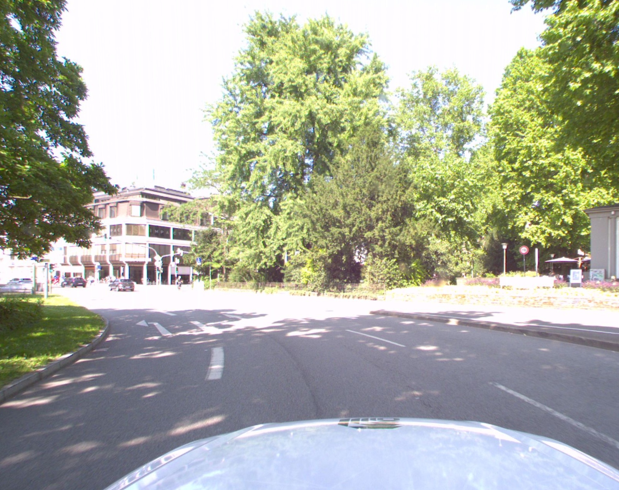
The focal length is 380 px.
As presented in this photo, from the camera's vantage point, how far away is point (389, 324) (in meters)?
11.3

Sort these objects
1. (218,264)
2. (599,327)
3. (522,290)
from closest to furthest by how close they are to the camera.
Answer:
(599,327) < (522,290) < (218,264)

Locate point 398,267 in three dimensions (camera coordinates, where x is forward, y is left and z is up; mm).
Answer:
(23144, -5707, -1413)

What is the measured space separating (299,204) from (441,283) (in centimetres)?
1062

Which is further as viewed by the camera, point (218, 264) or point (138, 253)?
point (138, 253)

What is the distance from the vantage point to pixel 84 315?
15812 millimetres

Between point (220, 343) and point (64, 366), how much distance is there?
290 cm

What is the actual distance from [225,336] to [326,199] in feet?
52.2

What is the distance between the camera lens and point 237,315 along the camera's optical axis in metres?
15.8

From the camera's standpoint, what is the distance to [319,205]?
897 inches

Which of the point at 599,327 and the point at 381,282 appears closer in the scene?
the point at 599,327

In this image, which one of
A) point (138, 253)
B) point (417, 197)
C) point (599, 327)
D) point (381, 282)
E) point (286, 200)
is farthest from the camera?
point (138, 253)

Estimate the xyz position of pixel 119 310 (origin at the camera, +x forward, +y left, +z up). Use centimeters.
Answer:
(2061, 943, -335)

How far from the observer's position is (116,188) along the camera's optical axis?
12.0m

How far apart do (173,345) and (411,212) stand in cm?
1804

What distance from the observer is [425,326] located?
35.2ft

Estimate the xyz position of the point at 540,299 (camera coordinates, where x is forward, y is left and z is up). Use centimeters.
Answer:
(1422, -958, -219)

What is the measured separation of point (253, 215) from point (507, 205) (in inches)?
1295

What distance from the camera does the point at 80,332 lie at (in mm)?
10689

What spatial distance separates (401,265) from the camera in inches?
928

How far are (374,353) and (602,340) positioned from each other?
464 cm

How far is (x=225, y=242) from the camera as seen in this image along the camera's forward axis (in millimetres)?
43437

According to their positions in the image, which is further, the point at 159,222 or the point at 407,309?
the point at 159,222
